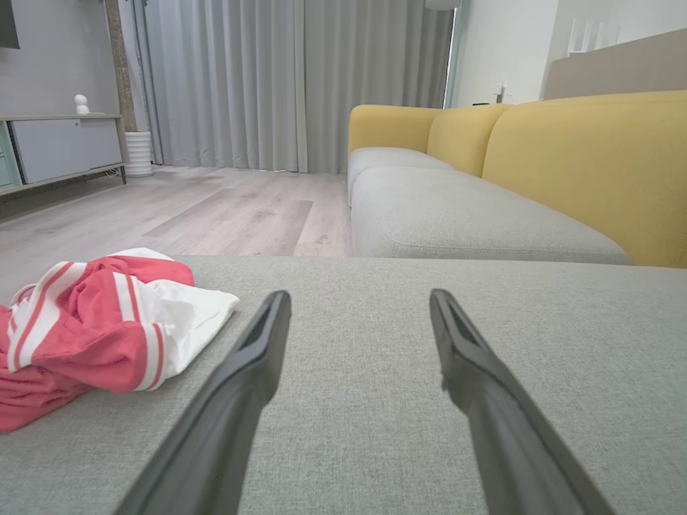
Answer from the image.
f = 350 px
What is the depth value of the spot at pixel 101,126 (cm)? Number only.
240.7

When you look at this picture and think about how far things are from the camera, which would you say is nearer, the spot at pixel 70,89 or the spot at pixel 80,405?
spot at pixel 80,405

Check: the spot at pixel 566,36 nearer than 400 centimetres to camera? (yes/no)
yes

The spot at pixel 125,360 is how far from the camera (cm)? Number only.
21.3

what's the real distance the spot at pixel 566,36 to the spot at pixel 129,335
(in cm) Number only.
216.9

Could you estimate how far the spot at pixel 356,411 is from the camera (cm)? Number only.
22.6

